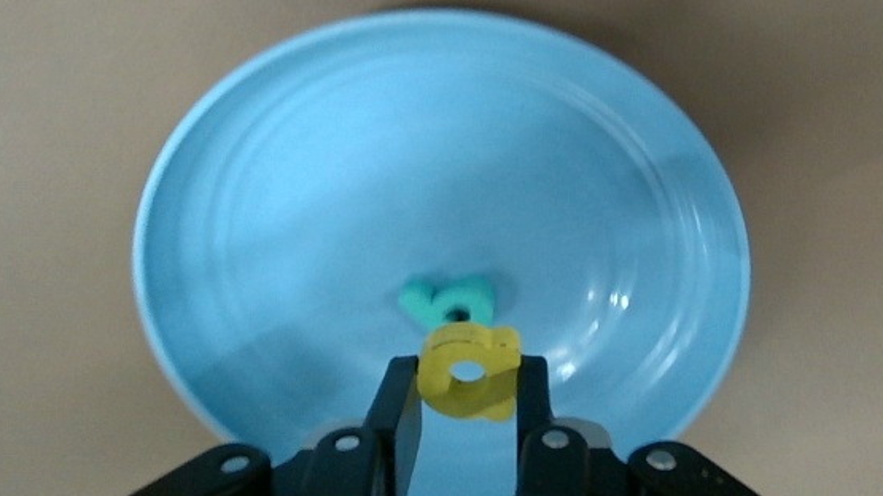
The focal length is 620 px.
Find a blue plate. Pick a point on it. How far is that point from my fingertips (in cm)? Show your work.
Where the fingertips would meet: at (465, 392), depth ≈ 16.4 cm
Blue plate: at (388, 148), depth ≈ 19.3 cm
Forward = object depth - fingertip depth = 19.3 - 16.4 = 2.9 cm
Right of the fingertips ≈ -2.6 cm
Down from the fingertips ≈ -6.6 cm
Straight-line distance = sqrt(forward^2 + right^2 + down^2) = sqrt(2.9^2 + (-2.6)^2 + (-6.6)^2) = 7.7 cm
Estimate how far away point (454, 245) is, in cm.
20.9
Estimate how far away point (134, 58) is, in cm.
18.8
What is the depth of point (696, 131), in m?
0.17
